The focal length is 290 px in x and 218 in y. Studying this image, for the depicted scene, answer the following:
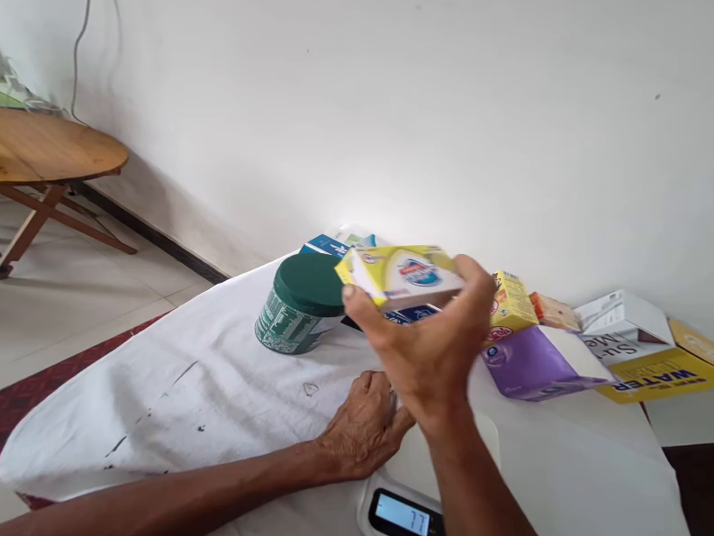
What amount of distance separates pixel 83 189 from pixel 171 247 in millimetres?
679

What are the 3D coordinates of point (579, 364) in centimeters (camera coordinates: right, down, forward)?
(28.3, 16.7, 41.1)

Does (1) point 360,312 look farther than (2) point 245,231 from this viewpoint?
No

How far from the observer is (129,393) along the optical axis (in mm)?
252

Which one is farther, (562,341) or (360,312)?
(562,341)

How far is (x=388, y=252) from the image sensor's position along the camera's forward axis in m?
0.238

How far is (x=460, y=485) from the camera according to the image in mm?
186

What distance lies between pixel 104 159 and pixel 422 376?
1209 millimetres

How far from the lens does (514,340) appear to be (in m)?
0.481

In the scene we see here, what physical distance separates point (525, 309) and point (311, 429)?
39.0cm

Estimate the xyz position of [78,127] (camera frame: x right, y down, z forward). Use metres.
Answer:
(-1.023, -0.687, 0.968)

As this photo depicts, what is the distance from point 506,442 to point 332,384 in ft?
0.778

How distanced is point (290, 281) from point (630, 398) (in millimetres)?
673

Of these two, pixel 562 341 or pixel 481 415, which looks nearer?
pixel 481 415

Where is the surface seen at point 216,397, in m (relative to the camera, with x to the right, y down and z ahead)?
(-0.151, 0.185, 0.282)

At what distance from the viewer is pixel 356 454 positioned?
0.806ft

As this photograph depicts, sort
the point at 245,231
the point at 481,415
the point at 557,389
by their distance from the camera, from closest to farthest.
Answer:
the point at 481,415 → the point at 557,389 → the point at 245,231

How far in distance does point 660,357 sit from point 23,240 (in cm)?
169.4

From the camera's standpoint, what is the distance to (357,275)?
226mm

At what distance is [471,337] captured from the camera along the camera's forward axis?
0.211 meters

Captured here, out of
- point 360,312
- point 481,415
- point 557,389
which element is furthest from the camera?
point 557,389

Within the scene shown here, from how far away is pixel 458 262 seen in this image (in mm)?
262

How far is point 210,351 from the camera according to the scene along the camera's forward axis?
1.070ft
